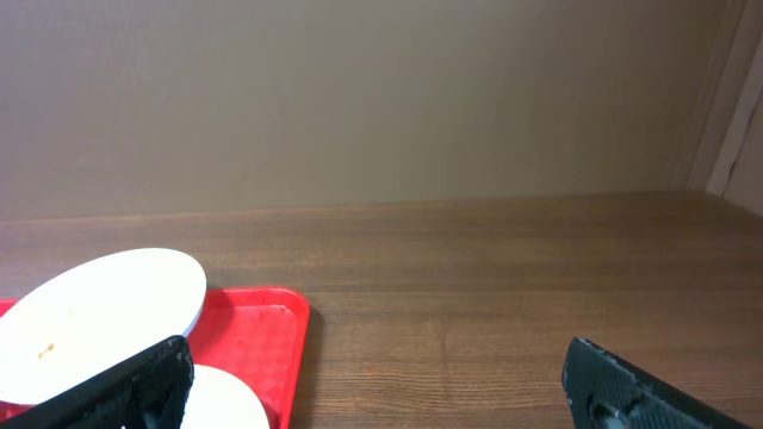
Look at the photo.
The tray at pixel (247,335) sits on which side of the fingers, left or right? Left
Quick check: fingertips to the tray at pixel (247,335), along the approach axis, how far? 20.9 centimeters
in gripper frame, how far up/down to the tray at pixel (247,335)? 18.4 centimeters down
